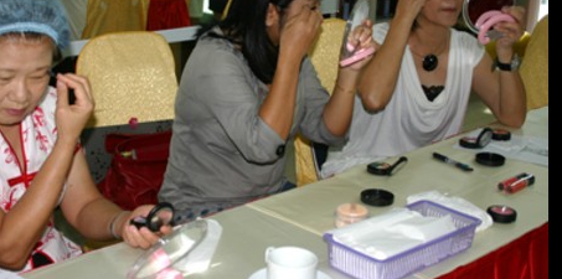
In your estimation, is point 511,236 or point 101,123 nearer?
point 511,236

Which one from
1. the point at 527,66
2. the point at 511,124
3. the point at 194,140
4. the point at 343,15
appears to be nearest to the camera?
the point at 194,140

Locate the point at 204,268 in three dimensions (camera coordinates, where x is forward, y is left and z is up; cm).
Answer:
(127, 13, -22)

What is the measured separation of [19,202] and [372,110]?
119 centimetres

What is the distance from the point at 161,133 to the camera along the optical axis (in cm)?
219

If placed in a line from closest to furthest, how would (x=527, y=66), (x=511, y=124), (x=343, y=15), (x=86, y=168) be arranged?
1. (x=86, y=168)
2. (x=511, y=124)
3. (x=527, y=66)
4. (x=343, y=15)

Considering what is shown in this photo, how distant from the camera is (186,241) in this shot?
4.24 ft

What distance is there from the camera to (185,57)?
4528mm

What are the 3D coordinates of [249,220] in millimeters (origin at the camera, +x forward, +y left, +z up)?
(1492, 61, -159)

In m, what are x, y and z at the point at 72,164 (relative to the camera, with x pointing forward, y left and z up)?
(1.56, 0.44, -0.05)

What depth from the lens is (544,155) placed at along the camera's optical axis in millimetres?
1986

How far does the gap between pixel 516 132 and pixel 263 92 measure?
2.59 ft

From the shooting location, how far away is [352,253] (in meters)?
1.26

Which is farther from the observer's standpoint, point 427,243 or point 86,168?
point 86,168

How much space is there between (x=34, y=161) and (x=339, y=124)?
860 mm

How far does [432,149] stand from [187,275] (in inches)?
37.6

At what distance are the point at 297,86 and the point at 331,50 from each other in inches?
36.6

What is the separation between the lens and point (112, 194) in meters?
2.03

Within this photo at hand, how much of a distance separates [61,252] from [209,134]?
0.48 metres

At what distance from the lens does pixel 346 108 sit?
2.04 meters

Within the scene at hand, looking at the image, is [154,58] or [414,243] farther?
[154,58]

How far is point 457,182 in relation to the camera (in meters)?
1.79

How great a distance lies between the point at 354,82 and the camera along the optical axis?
2.04 metres
